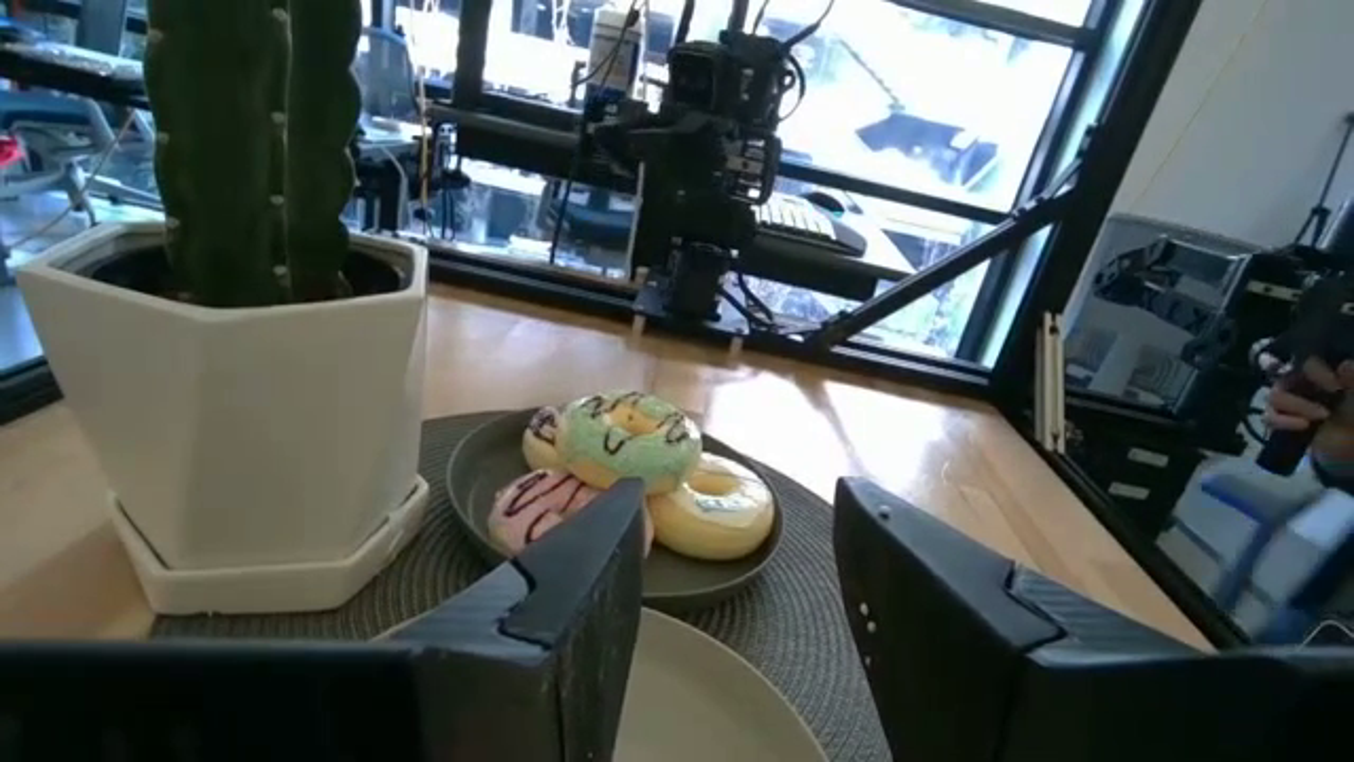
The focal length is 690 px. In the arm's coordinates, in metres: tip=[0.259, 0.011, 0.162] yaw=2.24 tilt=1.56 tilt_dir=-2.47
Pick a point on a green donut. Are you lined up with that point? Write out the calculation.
Green donut: pixel (616, 437)
Spot straight below the gripper: below the picture
Offset right in the picture: about -0.025 m
Offset up in the picture: about 0.236 m
Picture right, in the arm's axes = (cos(yaw), sin(yaw)) = (cos(2.24), sin(2.24)) = (-0.620, 0.784)
Picture up, in the arm's axes = (-sin(yaw), cos(yaw)) = (-0.784, -0.620)
Move = offset right * picture right + offset up * picture up = -0.025 * (-0.620, 0.784) + 0.236 * (-0.784, -0.620) = (-0.170, -0.166) m
New position = tip + move = (0.259, 0.011) + (-0.170, -0.166) = (0.089, -0.155) m
Length of the move = sqrt((-0.170)^2 + (-0.166)^2) = 0.238 m
Lined up (within 0.02 m)? 0.238 >= 0.02, so no
